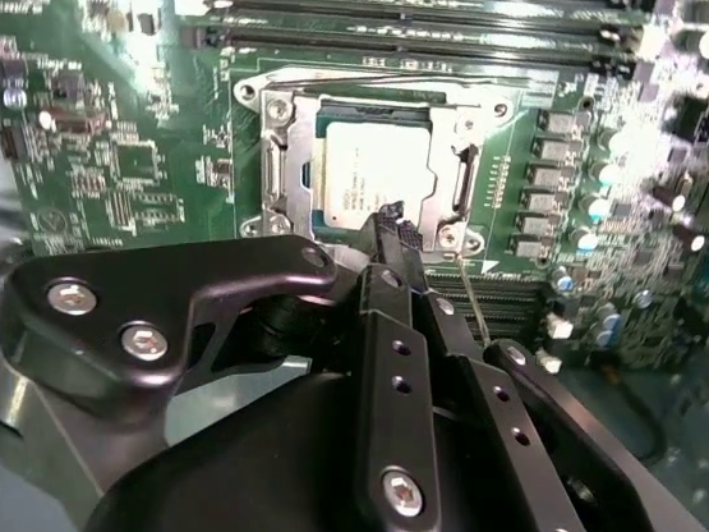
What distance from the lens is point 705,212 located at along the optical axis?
0.205 metres

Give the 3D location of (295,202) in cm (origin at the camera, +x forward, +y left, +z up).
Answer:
(19.9, 2.3, 2.5)

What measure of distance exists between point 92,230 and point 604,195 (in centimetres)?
21.3

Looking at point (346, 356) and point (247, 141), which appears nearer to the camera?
point (346, 356)

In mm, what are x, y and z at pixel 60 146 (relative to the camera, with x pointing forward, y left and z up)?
(196, 115, 47)

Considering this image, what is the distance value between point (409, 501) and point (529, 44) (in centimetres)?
16.5

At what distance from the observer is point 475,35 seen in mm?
175

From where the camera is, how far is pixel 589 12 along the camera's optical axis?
17.0cm

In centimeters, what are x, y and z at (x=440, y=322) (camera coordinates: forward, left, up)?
(12.0, -2.0, -1.3)

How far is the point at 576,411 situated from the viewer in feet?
0.358

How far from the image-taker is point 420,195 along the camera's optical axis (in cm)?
19.7

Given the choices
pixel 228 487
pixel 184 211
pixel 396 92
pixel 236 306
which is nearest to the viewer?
pixel 228 487

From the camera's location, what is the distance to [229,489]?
0.062 meters

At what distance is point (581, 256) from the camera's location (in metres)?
0.219

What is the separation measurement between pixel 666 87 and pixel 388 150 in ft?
0.342

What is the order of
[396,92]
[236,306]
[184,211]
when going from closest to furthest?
[236,306]
[396,92]
[184,211]

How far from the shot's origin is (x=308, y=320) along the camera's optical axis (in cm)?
11.2

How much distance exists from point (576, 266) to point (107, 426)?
202 mm

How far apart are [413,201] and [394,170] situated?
0.049 feet

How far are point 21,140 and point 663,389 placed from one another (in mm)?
298

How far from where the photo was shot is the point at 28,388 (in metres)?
0.069

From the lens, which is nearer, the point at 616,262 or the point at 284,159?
the point at 284,159
